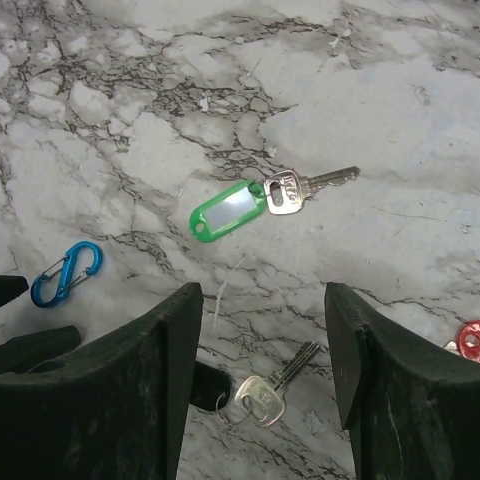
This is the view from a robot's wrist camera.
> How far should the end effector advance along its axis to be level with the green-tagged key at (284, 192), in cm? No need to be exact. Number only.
8
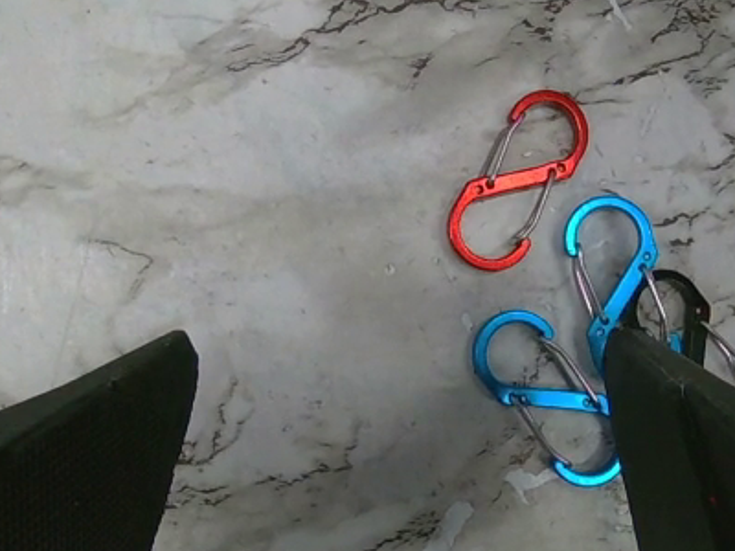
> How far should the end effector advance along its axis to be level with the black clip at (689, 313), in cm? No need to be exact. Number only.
3
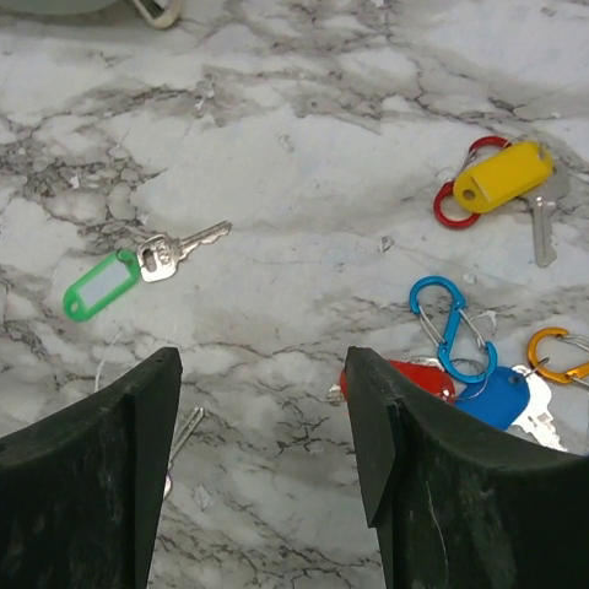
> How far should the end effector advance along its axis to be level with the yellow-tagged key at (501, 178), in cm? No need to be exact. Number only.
10
